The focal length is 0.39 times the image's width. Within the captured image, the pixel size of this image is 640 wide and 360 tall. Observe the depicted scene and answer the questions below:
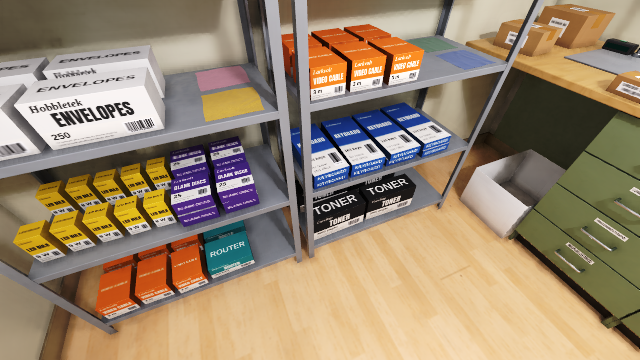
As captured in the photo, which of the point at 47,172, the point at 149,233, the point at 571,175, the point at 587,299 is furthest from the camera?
the point at 587,299

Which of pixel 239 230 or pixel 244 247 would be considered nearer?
pixel 244 247

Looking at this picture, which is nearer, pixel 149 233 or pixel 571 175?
pixel 149 233

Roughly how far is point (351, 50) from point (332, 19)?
33.5cm

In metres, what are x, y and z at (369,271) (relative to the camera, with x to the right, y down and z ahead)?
(0.258, 0.476, 1.366)

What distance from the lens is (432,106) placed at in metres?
1.668

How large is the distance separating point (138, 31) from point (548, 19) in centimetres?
184.7

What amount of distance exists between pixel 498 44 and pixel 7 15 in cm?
186.4

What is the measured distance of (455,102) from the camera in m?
1.731

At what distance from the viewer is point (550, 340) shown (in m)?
1.137

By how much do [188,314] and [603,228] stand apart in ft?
5.972

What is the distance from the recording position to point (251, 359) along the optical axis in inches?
42.85

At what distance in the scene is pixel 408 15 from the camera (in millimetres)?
1207

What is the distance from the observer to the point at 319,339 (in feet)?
3.743

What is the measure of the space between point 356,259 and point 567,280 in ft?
3.430

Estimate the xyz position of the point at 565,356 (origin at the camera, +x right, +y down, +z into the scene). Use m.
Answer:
(1.025, 0.737, 1.095)

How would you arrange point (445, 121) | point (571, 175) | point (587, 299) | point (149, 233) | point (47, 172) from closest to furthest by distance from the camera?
1. point (149, 233)
2. point (47, 172)
3. point (571, 175)
4. point (587, 299)
5. point (445, 121)

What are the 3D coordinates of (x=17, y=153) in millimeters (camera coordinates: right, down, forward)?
(-707, -62, 613)

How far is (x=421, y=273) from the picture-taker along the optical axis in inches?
53.44

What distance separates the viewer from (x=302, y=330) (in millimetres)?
1166

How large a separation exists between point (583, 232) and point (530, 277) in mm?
365

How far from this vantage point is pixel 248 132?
1.270m

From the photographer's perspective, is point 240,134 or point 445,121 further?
point 445,121
